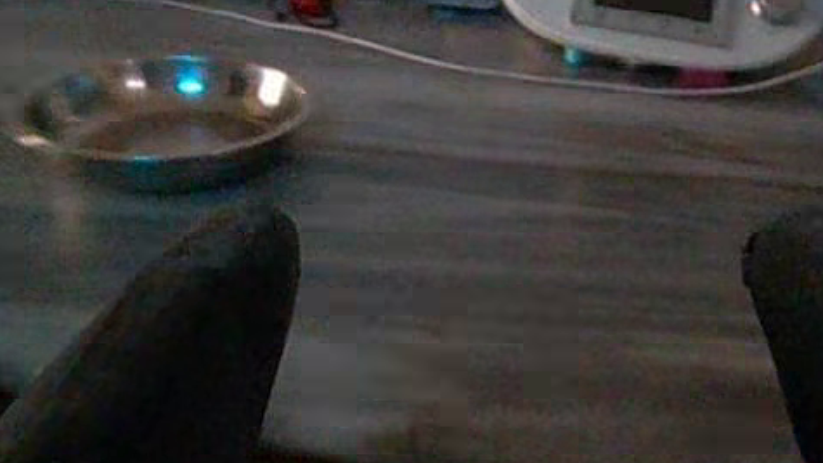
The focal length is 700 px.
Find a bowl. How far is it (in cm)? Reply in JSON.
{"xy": [187, 122], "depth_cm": 38.5}
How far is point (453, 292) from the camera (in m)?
0.266
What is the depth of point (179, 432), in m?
0.066
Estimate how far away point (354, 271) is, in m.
0.274
